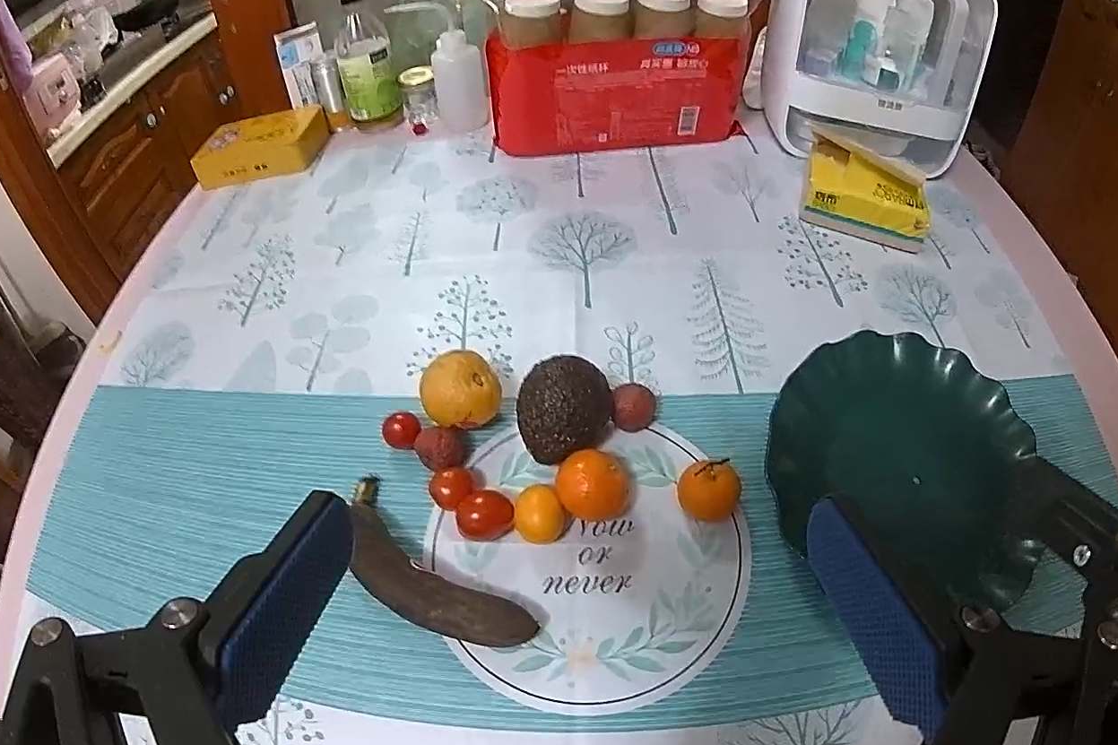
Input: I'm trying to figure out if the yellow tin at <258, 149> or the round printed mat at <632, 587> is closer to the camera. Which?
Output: round printed mat
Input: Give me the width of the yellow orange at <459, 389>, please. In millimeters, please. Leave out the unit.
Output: 55
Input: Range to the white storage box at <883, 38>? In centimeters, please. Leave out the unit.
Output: 48.8
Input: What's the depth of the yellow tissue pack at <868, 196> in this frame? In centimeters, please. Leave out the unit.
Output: 46.4
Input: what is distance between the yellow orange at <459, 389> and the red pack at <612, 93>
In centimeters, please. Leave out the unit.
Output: 36.1
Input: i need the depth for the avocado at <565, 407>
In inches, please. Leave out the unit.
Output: 13.0
